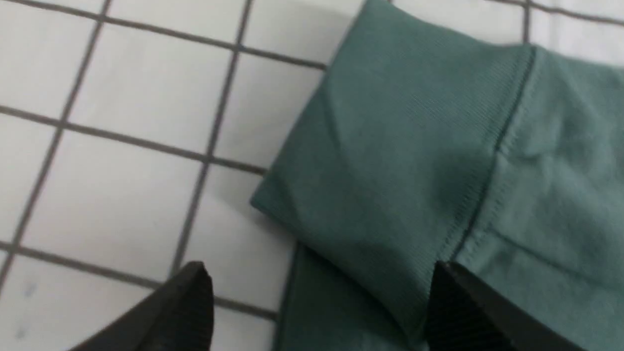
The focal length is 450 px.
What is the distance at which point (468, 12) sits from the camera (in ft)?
0.527

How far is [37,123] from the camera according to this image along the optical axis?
147mm

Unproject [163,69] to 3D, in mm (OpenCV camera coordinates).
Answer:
(-50, -36, 154)

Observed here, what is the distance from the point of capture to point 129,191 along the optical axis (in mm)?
142

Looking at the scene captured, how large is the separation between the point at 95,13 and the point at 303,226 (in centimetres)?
10.6

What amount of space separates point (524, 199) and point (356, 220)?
0.171ft

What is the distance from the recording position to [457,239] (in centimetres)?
13.1

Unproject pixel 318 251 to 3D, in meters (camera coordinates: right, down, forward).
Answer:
(0.002, 0.023, 0.136)

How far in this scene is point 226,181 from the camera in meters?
0.143

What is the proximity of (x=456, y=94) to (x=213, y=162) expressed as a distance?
0.081m

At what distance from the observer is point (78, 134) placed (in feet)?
0.482

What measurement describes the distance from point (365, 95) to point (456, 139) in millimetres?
32

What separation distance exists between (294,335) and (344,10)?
11.1 centimetres

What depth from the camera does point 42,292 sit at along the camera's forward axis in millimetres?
132

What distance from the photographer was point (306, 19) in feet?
0.525

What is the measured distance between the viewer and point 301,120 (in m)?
0.143

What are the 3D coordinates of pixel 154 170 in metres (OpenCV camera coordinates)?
(-0.050, -0.002, 0.144)

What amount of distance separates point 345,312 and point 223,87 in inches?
3.28
